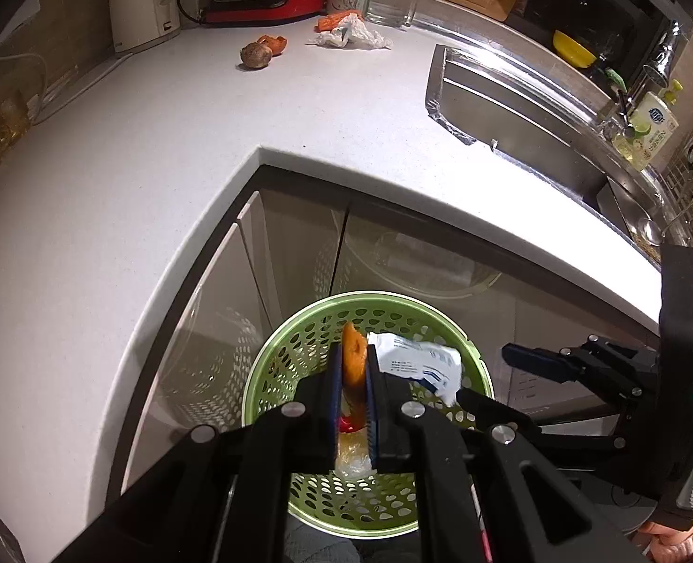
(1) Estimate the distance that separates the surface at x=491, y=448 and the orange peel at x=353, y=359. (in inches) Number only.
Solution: 2.4
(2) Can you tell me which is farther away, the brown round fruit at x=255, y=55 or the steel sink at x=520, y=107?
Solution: steel sink
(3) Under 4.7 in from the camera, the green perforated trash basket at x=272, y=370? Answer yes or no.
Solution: No.
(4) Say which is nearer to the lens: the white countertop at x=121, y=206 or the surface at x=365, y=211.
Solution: white countertop at x=121, y=206
